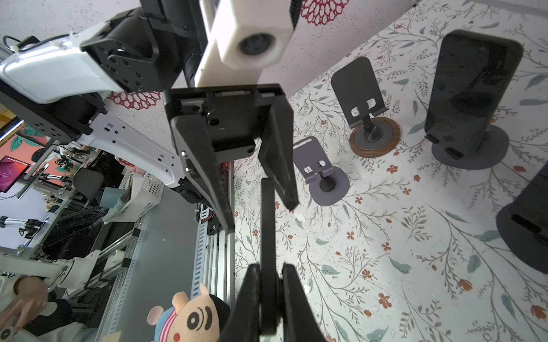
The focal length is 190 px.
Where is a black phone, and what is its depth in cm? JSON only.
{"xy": [478, 59], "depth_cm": 18.9}
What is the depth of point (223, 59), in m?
0.108
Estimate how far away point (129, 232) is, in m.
0.796
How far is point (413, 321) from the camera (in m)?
0.242
